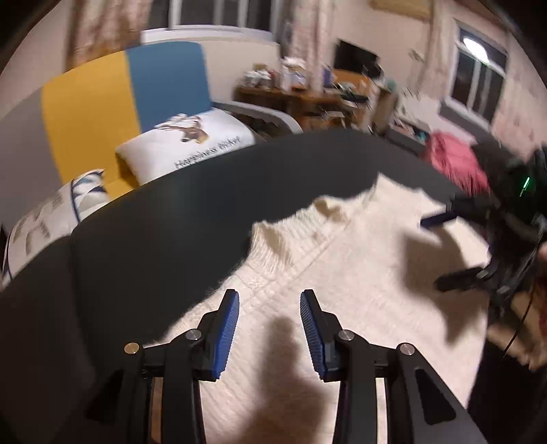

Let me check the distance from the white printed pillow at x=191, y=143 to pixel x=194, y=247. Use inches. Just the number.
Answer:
22.5
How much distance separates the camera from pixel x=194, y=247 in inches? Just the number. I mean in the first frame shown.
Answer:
8.8
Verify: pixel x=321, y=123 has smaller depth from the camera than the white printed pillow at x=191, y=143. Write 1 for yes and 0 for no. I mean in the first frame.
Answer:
0
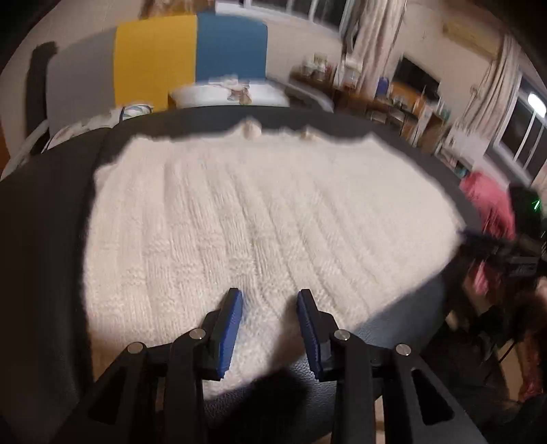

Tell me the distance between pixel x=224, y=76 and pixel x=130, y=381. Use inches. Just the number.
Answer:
45.8
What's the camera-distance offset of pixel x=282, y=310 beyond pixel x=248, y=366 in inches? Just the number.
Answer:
0.8
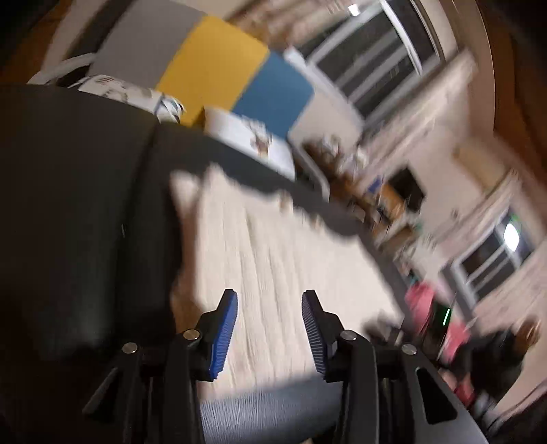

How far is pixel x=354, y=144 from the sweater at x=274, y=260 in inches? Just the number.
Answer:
74.4
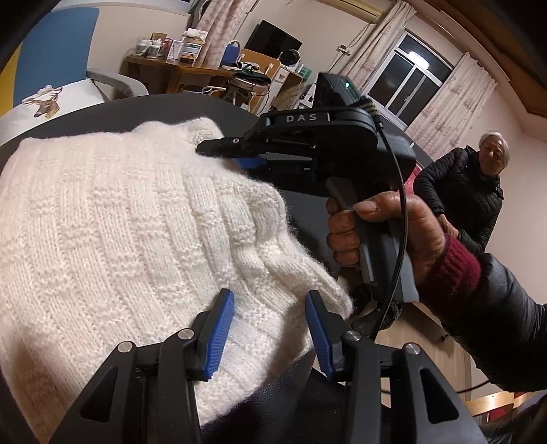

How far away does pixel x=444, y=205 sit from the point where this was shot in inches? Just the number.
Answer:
28.9
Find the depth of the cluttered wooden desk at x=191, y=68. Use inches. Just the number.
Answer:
30.5
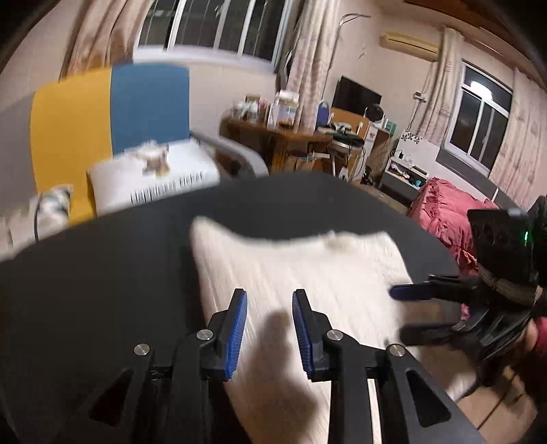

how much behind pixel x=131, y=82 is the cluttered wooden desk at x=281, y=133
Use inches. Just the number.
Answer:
17.9
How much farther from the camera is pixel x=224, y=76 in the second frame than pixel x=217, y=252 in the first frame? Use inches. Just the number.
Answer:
23.3
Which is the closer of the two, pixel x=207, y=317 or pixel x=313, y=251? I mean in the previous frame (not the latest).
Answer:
pixel x=207, y=317
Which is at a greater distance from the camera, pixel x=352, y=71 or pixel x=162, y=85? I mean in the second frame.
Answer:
pixel x=352, y=71
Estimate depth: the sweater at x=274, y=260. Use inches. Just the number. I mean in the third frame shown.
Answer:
10.1
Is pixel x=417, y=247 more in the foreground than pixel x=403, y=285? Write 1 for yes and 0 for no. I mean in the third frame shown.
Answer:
0
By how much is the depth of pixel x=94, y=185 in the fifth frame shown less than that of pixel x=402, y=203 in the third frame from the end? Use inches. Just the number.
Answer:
58.3
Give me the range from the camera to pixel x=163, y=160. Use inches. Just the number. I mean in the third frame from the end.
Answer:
9.7
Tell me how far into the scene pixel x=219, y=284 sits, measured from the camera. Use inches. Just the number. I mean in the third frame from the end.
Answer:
7.1
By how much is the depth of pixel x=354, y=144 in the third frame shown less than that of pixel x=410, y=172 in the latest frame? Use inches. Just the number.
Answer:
15.2
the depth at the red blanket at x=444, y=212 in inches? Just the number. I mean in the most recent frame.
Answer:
29.6
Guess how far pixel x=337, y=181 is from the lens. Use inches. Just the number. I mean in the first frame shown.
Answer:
13.5
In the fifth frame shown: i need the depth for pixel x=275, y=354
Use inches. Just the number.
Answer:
4.9
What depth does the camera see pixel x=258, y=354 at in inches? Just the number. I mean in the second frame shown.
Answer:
4.0
